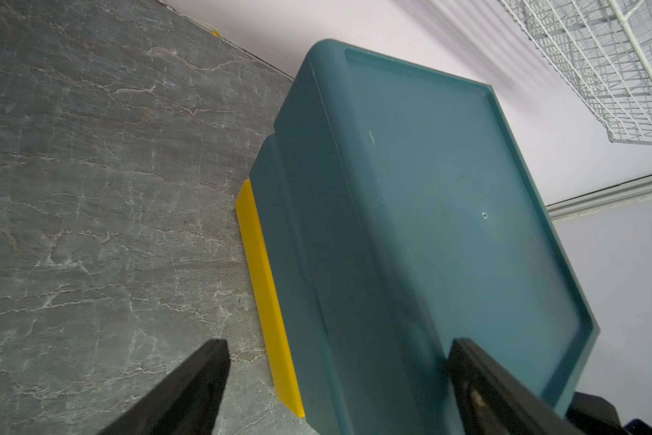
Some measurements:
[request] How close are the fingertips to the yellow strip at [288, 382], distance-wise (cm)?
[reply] 15.3 cm
